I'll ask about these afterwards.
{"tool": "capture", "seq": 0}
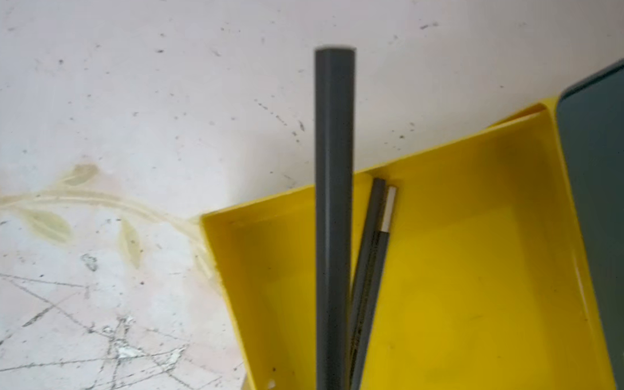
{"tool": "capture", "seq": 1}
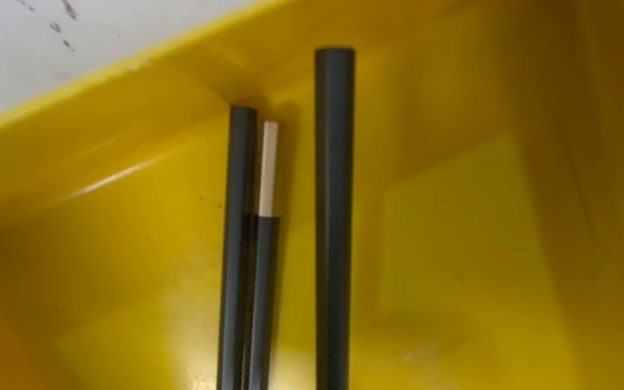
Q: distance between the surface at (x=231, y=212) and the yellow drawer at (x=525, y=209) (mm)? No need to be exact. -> 95 mm
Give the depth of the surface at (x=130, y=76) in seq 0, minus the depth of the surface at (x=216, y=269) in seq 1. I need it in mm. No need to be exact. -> 108 mm
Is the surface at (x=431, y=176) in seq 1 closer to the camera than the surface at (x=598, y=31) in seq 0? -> Yes
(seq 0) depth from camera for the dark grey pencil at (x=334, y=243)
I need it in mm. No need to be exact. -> 74 mm
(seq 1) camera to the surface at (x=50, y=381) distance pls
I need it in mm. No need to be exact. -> 114 mm
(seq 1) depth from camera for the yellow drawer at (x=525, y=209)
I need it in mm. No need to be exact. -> 126 mm
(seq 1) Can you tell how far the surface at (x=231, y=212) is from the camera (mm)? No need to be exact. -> 111 mm
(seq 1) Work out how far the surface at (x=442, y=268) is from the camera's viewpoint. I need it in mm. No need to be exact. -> 124 mm
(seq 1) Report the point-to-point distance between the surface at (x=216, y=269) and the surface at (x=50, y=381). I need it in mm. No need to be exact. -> 59 mm
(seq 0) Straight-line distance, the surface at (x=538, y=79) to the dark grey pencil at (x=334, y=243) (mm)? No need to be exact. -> 232 mm
